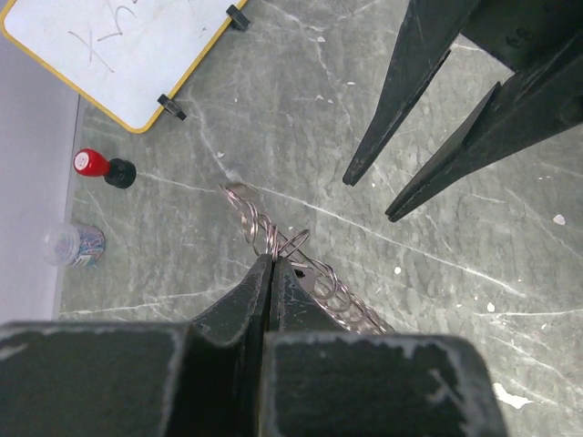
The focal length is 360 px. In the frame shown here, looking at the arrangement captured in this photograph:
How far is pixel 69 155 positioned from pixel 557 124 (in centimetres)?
64.8

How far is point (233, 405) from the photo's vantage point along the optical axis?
0.062 metres

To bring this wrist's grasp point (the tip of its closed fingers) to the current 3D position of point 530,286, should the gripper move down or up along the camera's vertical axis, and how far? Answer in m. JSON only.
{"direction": "down", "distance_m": 0.045}

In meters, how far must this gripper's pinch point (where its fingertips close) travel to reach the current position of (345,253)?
0.261

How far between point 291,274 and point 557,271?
336 millimetres

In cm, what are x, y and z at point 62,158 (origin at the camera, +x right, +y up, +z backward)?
(-36.5, 9.9, -56.5)

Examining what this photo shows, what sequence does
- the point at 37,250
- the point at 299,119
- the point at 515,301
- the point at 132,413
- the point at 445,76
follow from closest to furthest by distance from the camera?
the point at 132,413 → the point at 515,301 → the point at 445,76 → the point at 299,119 → the point at 37,250

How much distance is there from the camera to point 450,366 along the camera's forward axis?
33 millimetres

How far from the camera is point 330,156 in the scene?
42.4 centimetres

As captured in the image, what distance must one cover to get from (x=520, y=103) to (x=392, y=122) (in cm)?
3.9

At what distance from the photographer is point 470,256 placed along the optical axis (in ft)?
1.185

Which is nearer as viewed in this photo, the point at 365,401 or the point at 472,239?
the point at 365,401

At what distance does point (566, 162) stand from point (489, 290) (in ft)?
0.479

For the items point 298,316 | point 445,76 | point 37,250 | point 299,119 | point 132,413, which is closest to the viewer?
point 132,413

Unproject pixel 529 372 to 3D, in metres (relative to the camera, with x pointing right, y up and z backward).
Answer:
(0.225, -0.143, -0.332)

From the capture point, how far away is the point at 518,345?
0.338 metres

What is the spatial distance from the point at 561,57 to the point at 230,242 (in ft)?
1.283

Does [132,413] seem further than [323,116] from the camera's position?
No

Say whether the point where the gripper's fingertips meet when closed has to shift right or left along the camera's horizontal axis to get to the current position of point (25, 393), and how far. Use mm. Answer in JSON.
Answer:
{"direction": "left", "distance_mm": 25}

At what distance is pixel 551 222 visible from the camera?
34.3cm

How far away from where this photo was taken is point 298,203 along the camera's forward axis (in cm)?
42.8

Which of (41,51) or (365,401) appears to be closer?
(365,401)

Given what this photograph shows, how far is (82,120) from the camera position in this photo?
58.0 centimetres

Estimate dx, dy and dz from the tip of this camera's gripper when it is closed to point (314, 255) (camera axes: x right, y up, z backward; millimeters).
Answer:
(27, -21, -263)

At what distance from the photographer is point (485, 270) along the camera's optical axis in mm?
355

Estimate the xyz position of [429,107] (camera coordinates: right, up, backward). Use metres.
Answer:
(0.154, 0.126, -0.394)

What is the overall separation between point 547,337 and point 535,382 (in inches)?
1.74
